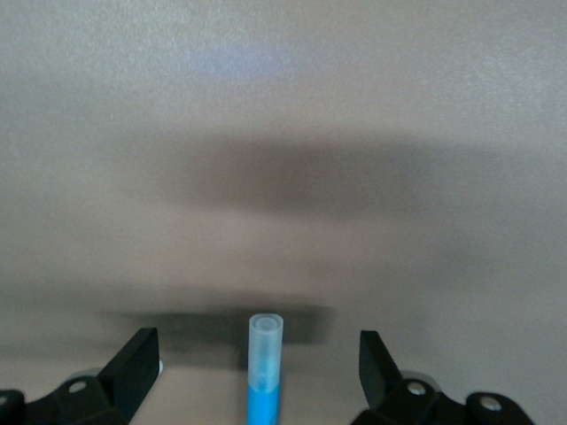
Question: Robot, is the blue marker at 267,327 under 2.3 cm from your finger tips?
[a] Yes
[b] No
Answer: a

